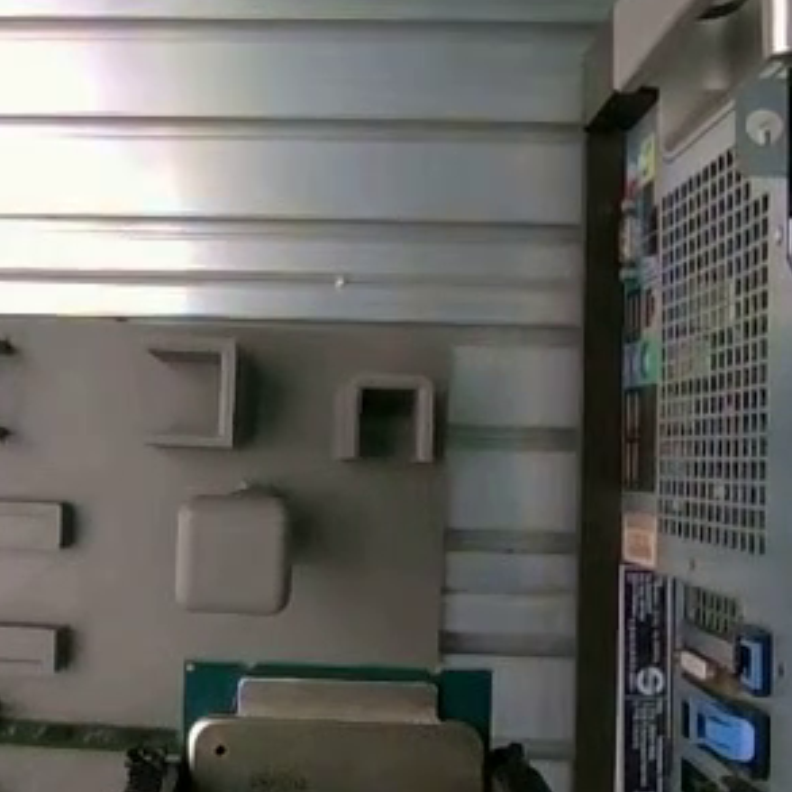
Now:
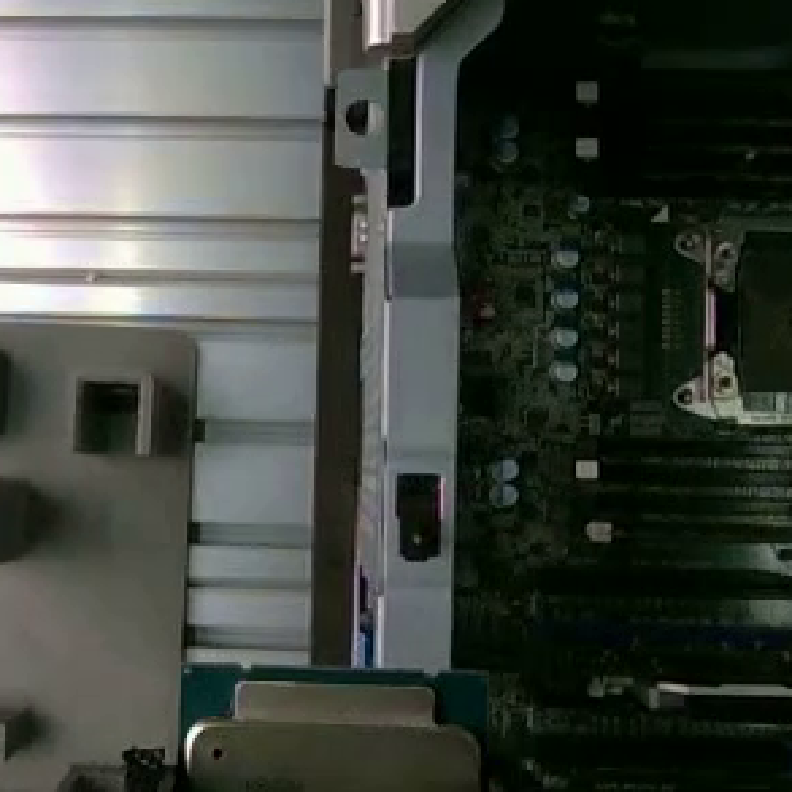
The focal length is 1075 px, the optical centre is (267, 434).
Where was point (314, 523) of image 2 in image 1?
[579, 529]
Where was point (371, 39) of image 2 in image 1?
[775, 47]
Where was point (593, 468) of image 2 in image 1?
out of view
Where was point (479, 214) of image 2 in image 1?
hidden
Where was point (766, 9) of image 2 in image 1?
out of view
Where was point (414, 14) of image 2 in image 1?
out of view
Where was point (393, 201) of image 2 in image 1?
out of view
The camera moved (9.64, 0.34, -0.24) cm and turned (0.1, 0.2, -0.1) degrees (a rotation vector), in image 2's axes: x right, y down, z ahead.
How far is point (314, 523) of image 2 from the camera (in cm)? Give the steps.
Match in image 1: (579, 529)
Lens distortion: small
With the camera's turn undone = (579, 529) rotated by (-0.1, -0.2, 0.1) degrees = (575, 531)
Shift in x = 575 - 314 = 261 px
Pixels from centre = 575 - 267 = 308 px
Depth = (focal length * move right - pixels from centre * move ahead) / shift = (1075 * 9.64 - 308 * (-0.24)) / 261 = (10363 - (-73.92)) / 261 = 10436.92 / 261 = 40.0 cm
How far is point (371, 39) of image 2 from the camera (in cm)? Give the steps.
Match in image 1: (775, 47)
Lens distortion: small
With the camera's turn undone = (775, 47) rotated by (-0.1, -0.2, 0.1) degrees = (771, 51)
Shift in x = 771 - 371 = 400 px
Pixels from centre = 771 - 267 = 504 px
Depth = (focal length * move right - pixels from centre * move ahead) / shift = (1075 * 9.64 - 504 * (-0.24)) / 400 = (10363 - (-120.96)) / 400 = 10483.96 / 400 = 26.2 cm
